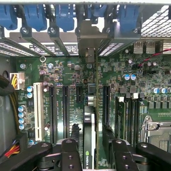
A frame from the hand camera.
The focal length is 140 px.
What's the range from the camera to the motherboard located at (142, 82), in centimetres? Roughly 21.7 centimetres.
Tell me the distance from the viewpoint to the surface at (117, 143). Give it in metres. Roughly 0.102 metres.
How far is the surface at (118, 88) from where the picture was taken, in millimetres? Roughly 217 millimetres.
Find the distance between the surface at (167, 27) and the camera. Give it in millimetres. 141 millimetres, roughly.
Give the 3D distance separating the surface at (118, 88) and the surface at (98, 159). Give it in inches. My estimate is 4.7 inches.
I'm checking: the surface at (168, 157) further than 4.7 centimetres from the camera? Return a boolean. true
